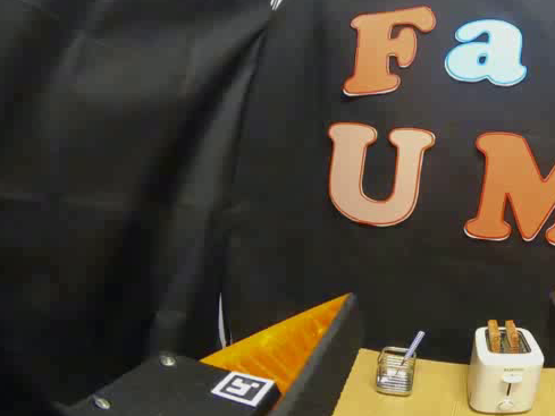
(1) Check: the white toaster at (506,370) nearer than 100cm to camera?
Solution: Yes
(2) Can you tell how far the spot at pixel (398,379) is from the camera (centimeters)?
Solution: 67.3
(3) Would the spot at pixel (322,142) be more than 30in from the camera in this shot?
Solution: Yes
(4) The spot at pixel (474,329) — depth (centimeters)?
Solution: 80.0
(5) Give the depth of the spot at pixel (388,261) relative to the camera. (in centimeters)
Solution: 92.2
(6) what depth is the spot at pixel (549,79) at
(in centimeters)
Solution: 70.8
